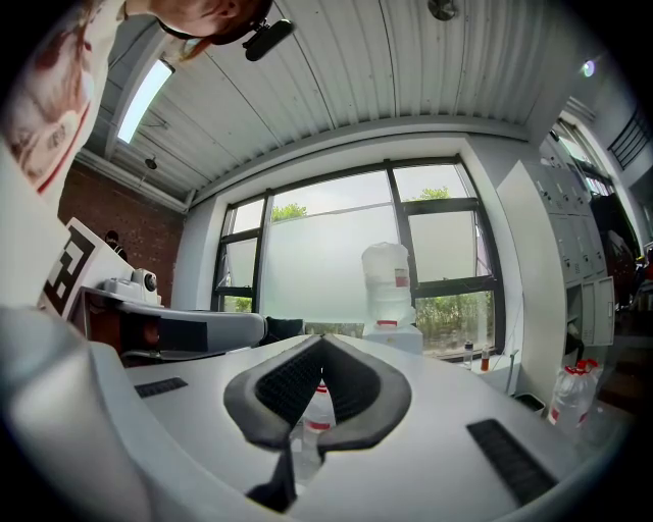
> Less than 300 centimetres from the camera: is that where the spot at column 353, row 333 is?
Yes
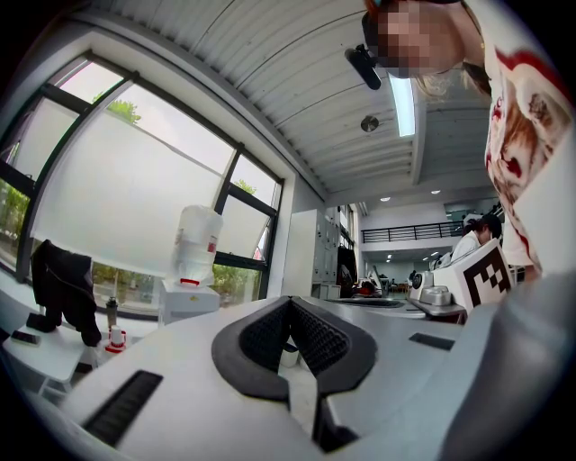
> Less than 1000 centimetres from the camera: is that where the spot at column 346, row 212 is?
Yes
